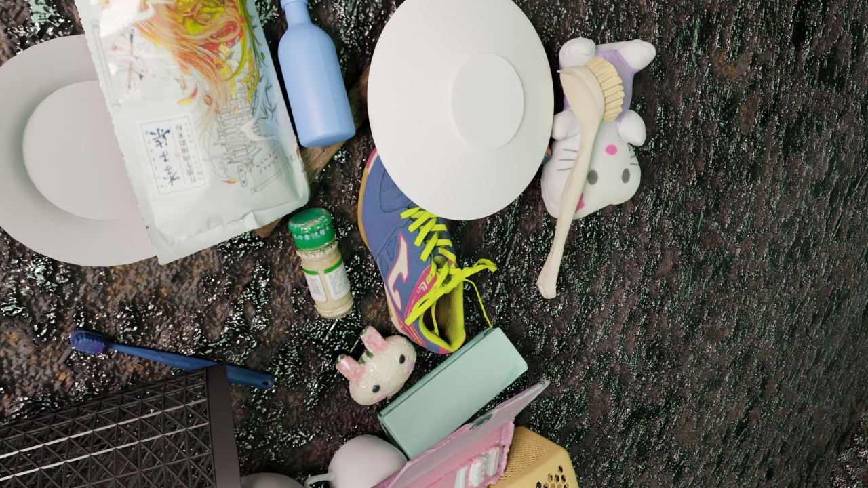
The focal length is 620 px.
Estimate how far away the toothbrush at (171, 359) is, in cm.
55.9
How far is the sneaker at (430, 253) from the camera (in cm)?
64.4
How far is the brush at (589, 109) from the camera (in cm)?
68.5
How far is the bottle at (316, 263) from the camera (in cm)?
60.2
